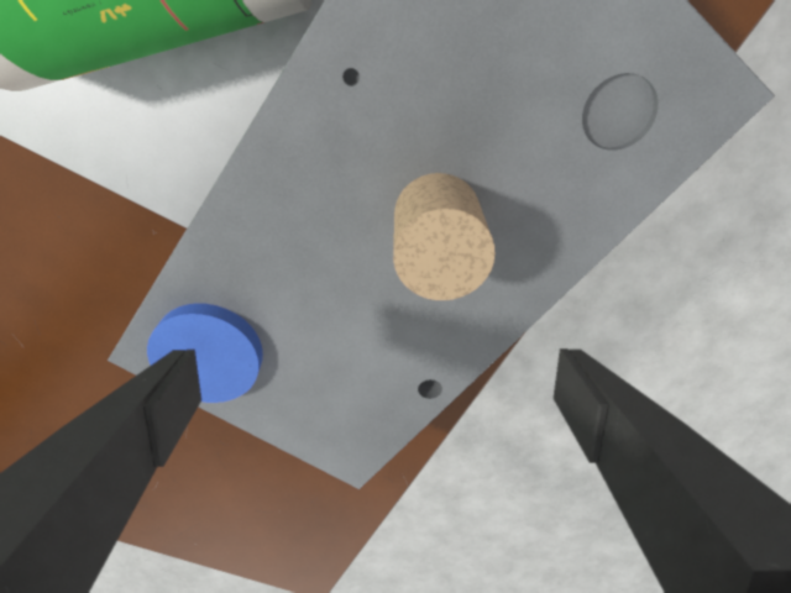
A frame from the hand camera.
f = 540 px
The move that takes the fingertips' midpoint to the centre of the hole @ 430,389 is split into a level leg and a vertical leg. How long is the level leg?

about 0.056 metres

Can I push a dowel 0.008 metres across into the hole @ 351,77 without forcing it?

no

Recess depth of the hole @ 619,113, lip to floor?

about 0.003 metres

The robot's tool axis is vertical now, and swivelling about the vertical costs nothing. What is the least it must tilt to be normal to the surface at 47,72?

about 66°

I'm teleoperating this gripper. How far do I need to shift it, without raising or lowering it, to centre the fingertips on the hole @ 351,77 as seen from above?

about 0.065 metres

